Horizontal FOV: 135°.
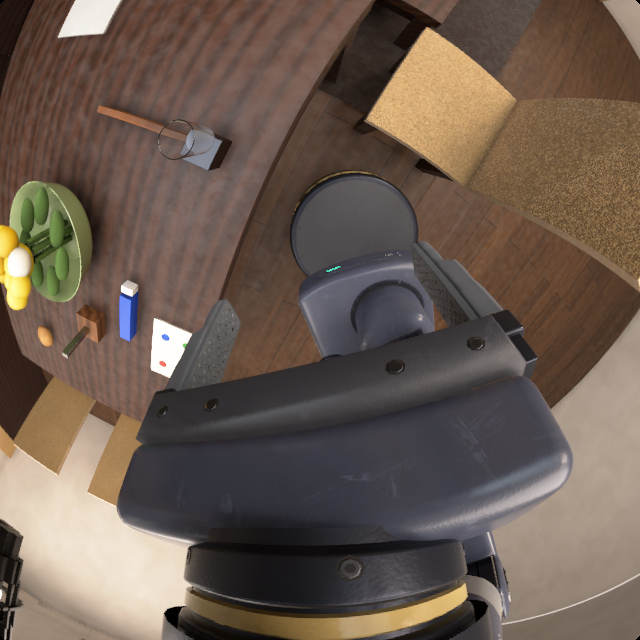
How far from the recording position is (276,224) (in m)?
1.344

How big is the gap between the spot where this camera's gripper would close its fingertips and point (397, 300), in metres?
0.358

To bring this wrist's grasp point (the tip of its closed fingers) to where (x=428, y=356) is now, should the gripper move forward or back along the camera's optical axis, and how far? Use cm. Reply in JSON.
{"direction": "back", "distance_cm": 9.5}

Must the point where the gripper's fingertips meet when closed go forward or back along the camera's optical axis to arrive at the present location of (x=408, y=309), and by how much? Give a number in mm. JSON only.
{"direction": "forward", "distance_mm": 310}

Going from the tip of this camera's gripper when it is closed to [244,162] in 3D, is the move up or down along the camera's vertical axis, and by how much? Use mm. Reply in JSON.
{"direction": "up", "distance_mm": 330}

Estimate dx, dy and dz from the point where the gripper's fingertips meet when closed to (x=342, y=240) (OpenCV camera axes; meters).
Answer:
(0.098, -0.326, 0.988)

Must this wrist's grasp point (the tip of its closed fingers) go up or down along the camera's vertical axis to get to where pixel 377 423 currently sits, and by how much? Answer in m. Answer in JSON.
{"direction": "down", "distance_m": 0.041}

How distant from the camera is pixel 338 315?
0.572 m

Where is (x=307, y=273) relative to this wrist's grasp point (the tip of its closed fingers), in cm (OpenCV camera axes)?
(-5.7, -19.4, 108.1)

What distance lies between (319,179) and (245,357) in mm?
1302

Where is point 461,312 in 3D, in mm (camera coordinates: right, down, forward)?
(51, -3, 88)

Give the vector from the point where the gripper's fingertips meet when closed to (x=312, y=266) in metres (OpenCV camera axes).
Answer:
(-0.033, -0.223, 1.059)

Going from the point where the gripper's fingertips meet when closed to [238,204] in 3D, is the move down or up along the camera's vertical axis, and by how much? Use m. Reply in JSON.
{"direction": "up", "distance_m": 0.249}

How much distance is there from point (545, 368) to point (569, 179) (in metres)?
2.583

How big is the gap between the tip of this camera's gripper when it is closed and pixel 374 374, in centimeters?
10.0

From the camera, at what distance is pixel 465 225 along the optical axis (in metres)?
1.327

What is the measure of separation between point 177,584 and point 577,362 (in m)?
5.118

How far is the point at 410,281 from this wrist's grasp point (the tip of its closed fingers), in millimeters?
418

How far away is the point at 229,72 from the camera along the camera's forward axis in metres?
0.387

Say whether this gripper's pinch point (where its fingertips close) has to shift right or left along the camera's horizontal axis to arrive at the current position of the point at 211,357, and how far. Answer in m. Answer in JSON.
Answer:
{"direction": "left", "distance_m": 0.053}
